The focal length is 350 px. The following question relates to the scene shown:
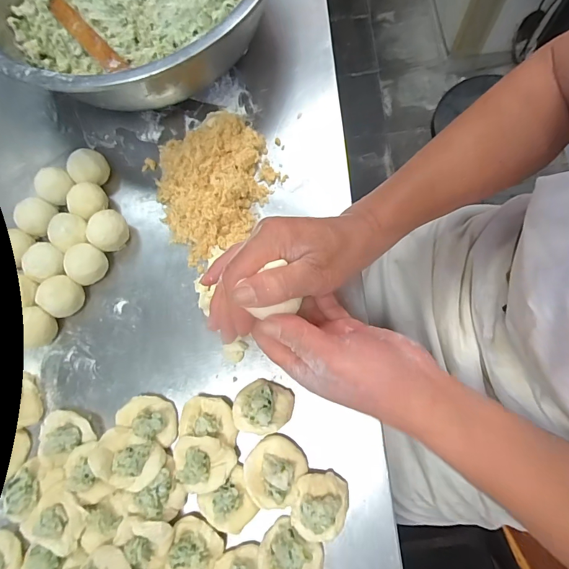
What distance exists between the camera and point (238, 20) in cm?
34.6

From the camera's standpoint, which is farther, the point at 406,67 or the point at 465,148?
the point at 406,67

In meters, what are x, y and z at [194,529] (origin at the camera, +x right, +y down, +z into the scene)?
(-0.082, 0.223, 0.322)

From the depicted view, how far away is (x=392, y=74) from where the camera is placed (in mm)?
1382

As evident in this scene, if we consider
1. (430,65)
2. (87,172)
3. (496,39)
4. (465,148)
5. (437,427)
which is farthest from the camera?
(430,65)

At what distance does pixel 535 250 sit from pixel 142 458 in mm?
381

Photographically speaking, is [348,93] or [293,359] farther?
[348,93]

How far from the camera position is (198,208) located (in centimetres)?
40.9

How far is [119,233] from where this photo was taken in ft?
1.30

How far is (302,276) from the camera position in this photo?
252 millimetres

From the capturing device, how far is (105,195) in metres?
0.42

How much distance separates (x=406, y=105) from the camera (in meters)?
1.36

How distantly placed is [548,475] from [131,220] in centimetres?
45.3

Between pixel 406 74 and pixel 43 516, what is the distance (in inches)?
64.23

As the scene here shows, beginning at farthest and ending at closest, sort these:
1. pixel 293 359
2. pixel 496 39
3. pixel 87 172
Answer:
1. pixel 496 39
2. pixel 87 172
3. pixel 293 359

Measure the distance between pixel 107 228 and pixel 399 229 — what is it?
0.31 m

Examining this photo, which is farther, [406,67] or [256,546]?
[406,67]

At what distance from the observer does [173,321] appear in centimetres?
39.7

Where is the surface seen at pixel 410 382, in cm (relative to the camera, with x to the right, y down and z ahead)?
(7.8, 6.1, 22.0)

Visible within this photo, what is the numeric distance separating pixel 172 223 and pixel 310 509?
0.33 metres

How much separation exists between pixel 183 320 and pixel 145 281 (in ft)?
0.22

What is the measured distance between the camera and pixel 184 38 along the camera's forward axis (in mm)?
390

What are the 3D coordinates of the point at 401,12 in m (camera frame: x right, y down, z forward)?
(0.467, -1.083, 1.406)
